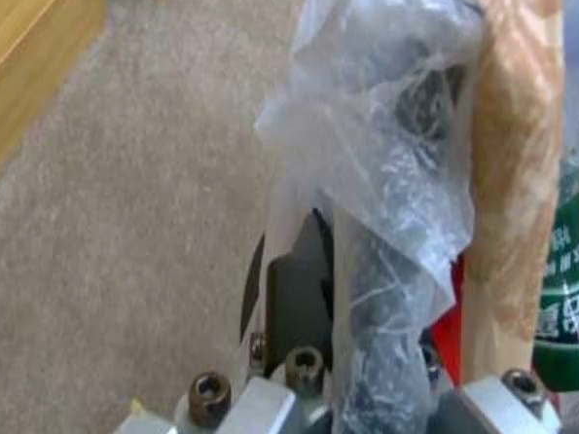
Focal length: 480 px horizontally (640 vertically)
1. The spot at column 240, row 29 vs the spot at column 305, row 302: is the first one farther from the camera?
Yes.
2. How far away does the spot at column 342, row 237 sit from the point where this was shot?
110 mm.
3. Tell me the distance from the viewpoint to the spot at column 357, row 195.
106 mm.
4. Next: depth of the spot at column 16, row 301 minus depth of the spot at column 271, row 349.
329 mm.
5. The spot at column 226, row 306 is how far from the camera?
525 mm.
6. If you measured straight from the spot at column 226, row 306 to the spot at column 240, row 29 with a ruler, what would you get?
349 mm.
